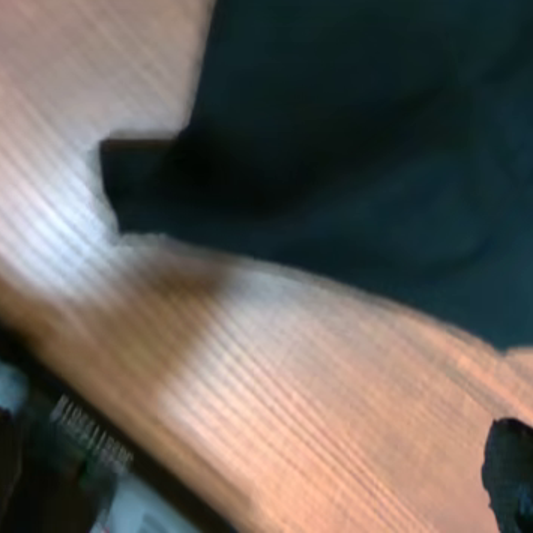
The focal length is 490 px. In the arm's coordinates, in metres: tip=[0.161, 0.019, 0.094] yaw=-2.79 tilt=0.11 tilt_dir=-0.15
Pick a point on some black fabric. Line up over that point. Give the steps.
Black fabric: at (455, 149)
Spot straight below the gripper: (278, 247)
Offset right in the image ~ 0.060 m
Offset up in the image ~ 0.039 m
Image right, in the arm's axes = (cos(yaw), sin(yaw)) = (cos(-2.79), sin(-2.79)) = (-0.939, -0.344)
Image up, in the arm's axes = (-sin(yaw), cos(yaw)) = (0.344, -0.939)
Move = offset right * image right + offset up * image up = 0.060 * (-0.939, -0.344) + 0.039 * (0.344, -0.939) = (-0.043, -0.057) m
New position = tip + move = (0.161, 0.019) + (-0.043, -0.057) = (0.118, -0.038) m
Distance to move = sqrt((-0.043)**2 + (-0.057)**2) = 0.071 m
Lined up before the move (within 0.02 m)? 0.071 >= 0.02, so no
